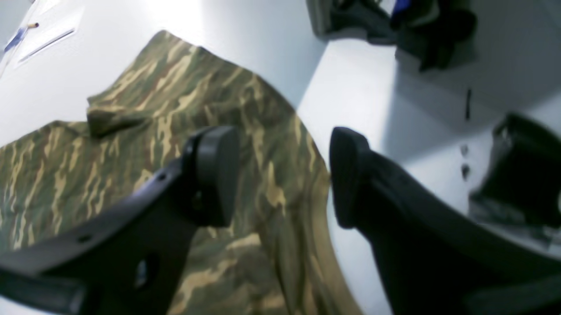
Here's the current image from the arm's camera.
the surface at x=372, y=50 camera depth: 0.31 meters
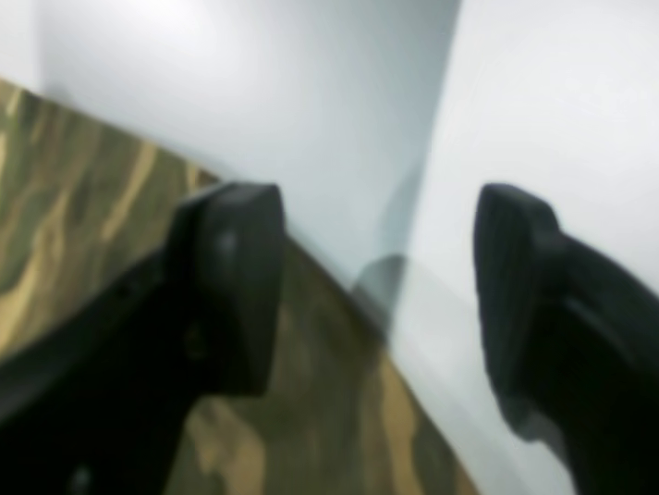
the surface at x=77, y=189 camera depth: 0.21 meters
